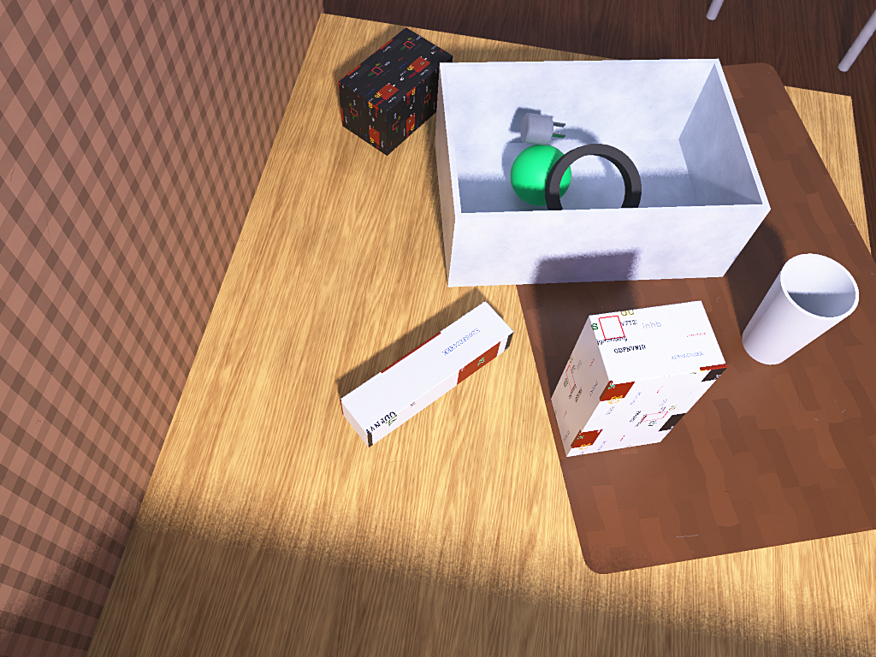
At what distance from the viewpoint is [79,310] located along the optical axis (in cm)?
50.7

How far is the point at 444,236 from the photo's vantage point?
809mm

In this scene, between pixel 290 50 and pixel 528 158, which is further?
pixel 290 50

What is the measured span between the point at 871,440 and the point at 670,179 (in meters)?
0.351

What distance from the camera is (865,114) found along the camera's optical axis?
1956mm

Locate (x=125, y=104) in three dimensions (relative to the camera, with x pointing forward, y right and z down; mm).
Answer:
(520, -217, -155)

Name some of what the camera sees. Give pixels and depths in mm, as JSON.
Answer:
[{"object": "box", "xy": [635, 376], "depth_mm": 564}, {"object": "plug", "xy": [539, 129], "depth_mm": 784}]

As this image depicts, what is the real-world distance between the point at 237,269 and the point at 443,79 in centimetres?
29.2

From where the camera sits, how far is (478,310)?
738 millimetres

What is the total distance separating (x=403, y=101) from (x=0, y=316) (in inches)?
20.32

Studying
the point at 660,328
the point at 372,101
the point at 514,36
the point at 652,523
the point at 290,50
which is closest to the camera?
the point at 660,328

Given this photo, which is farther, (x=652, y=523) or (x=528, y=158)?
(x=528, y=158)

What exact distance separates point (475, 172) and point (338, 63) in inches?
9.44

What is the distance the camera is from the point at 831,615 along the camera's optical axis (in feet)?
2.140

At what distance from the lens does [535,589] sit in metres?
0.651

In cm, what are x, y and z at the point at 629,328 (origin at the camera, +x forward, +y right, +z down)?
(58.3, 14.9, 0.0)

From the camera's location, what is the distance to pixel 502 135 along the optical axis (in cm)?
87.5

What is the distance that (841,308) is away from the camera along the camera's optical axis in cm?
69.2
